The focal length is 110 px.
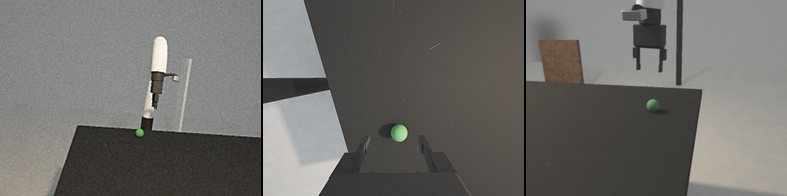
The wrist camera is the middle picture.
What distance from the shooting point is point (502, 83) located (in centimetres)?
30.4

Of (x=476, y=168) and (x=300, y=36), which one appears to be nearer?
(x=476, y=168)

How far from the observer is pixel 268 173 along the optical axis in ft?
3.536

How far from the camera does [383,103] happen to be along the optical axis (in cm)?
30.5

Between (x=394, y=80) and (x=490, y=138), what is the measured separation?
0.326 m

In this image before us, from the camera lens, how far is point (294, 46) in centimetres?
89.0

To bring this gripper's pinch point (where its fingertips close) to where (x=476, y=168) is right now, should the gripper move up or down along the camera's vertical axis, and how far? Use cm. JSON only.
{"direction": "down", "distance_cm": 15.7}

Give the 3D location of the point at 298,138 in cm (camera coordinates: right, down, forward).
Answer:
(-84.8, 36.7, 102.5)

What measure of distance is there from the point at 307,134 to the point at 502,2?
1381 millimetres

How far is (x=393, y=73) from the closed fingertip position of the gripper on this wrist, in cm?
18.2

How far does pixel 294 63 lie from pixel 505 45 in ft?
4.090

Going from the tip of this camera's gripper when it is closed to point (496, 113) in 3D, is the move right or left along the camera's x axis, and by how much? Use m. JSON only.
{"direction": "right", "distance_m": 0.286}

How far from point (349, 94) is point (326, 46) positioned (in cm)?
12.7

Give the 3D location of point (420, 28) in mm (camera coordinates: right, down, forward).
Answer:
(63, -166, 275)

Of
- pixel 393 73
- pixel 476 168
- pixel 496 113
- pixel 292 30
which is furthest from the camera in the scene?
pixel 292 30

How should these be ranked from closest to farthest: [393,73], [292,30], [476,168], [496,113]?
1. [393,73]
2. [496,113]
3. [476,168]
4. [292,30]

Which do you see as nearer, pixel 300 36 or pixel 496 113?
pixel 496 113

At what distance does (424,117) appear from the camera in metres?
0.315

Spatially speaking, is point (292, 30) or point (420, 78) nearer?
point (420, 78)

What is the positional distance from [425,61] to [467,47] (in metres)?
0.107

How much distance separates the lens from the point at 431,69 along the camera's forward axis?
0.293m

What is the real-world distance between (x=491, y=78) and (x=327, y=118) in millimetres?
1112

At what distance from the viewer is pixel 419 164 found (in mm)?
341

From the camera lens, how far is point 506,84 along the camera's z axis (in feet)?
1.002

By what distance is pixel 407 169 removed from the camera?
1.126ft

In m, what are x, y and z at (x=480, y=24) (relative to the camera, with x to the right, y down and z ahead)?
(0.210, -0.178, 0.277)

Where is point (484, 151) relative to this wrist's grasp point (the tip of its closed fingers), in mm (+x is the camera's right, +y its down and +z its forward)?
(268, 100, 183)
